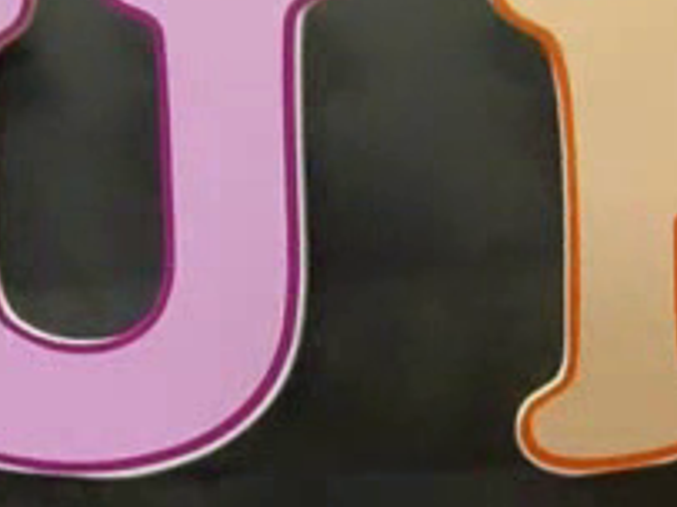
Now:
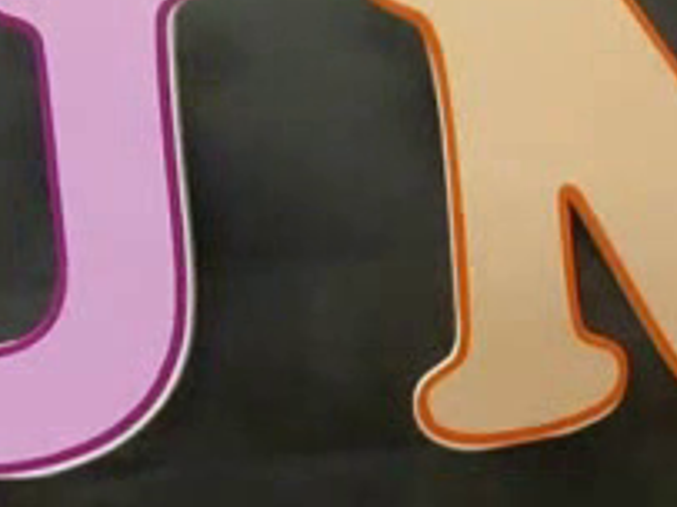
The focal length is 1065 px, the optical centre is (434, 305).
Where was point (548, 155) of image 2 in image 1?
[665, 181]
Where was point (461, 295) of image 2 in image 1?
[571, 316]
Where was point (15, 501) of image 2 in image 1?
[98, 500]
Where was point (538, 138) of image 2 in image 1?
[656, 164]
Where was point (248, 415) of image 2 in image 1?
[345, 425]
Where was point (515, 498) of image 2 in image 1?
out of view
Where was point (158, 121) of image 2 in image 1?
[280, 123]
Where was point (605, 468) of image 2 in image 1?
out of view
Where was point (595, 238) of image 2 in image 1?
out of view
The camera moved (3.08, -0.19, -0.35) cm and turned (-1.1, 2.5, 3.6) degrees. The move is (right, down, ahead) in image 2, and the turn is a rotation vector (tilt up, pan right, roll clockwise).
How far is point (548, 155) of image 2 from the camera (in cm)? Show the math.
In image 1: (665, 181)
Lens distortion: too large to triangulate
Estimated depth ≈ 52.9 cm
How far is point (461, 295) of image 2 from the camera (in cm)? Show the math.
In image 1: (571, 316)
Lens distortion: small
Without the rotation = (571, 316) rotated by (1.1, -2.5, -3.6) degrees = (524, 288)
Parallax in x = 524 - 461 = 63 px
Pixels from centre = 524 - 434 = 90 px
Depth = (focal length × move right - pixels from centre × move ahead) / parallax = (1065 × 3.08 - 90 × (-0.35)) / 63 = (3280.2 - (-31.5)) / 63 = 3311.7 / 63 = 52.6 cm
